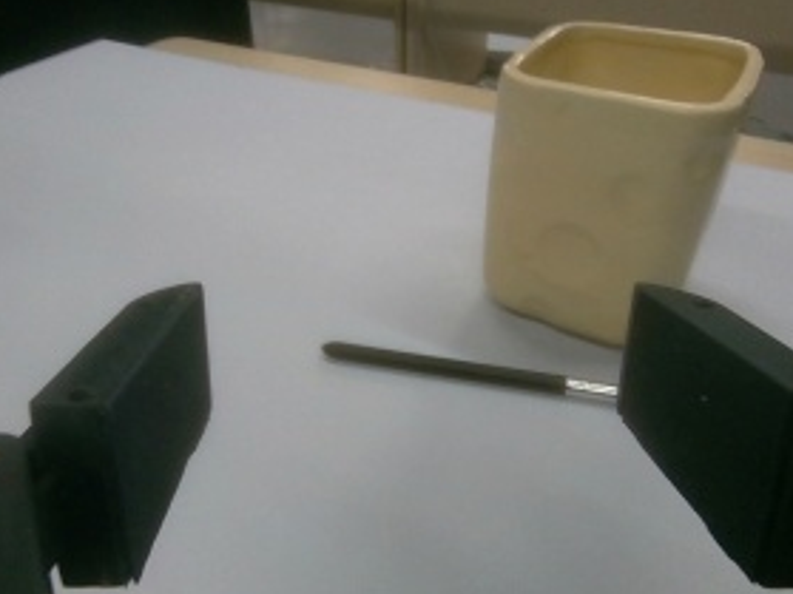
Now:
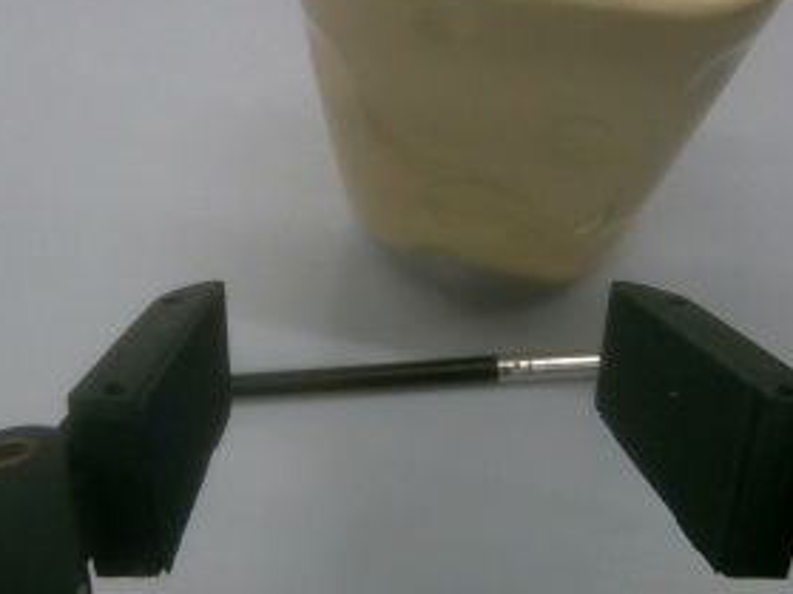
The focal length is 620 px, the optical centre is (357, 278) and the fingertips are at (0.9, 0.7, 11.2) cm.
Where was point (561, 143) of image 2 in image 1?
[623, 190]
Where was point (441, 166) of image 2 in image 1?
[553, 212]
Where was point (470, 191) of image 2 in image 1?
[567, 233]
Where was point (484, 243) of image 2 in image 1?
[570, 289]
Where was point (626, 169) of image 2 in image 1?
[663, 214]
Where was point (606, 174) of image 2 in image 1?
[650, 217]
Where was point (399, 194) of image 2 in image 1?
[522, 242]
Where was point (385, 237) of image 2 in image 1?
[503, 292]
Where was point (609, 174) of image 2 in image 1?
[652, 217]
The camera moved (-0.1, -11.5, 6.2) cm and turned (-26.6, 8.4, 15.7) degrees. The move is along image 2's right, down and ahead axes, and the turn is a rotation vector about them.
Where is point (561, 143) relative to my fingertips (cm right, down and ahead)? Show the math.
Match in image 1: (623, 190)
Lens distortion: small
Without the rotation = (623, 190) rotated by (26.6, -8.4, -15.7) degrees = (485, -208)
Shift in y = -208 - 143 = -351 px
Pixels from centre = -208 - 278 = -486 px
Depth = (focal length * move down - pixels from centre * move ahead) / shift = (620 * (-11.5) - (-486) * 6.2) / (-351) = (-7130 - (-3013.2)) / (-351) = -4116.8 / (-351) = 11.7 cm
Right of the camera = (x - centre x) * depth / focal length = (561 - 357) * 11.7 / 620 = 3.8 cm
Down from the camera = (y - centre y) * depth / focal length = (143 - 278) * 11.7 / 620 = -2.5 cm
From the fingertips = (right, down, depth) - fingertips = (3.8, -2.5, 11.7) - (0.9, 0.7, 11.2) = (2.9, -3.2, 0.5) cm
Between the fingers? no
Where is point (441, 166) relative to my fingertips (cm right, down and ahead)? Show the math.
Match in image 1: (553, 212)
Lens distortion: small
Without the rotation = (553, 212) rotated by (26.6, -8.4, -15.7) degrees = (412, -158)
Shift in y = -158 - 166 = -324 px
Pixels from centre = -158 - 278 = -436 px
Depth = (focal length * move down - pixels from centre * move ahead) / shift = (620 * (-11.5) - (-436) * 6.2) / (-324) = (-7130 - (-2703.2)) / (-324) = -4426.8 / (-324) = 13.7 cm
Right of the camera = (x - centre x) * depth / focal length = (441 - 357) * 13.7 / 620 = 1.9 cm
Down from the camera = (y - centre y) * depth / focal length = (166 - 278) * 13.7 / 620 = -2.5 cm
From the fingertips = (right, down, depth) - fingertips = (1.9, -2.5, 13.7) - (0.9, 0.7, 11.2) = (1.0, -3.2, 2.5) cm
Between the fingers? no
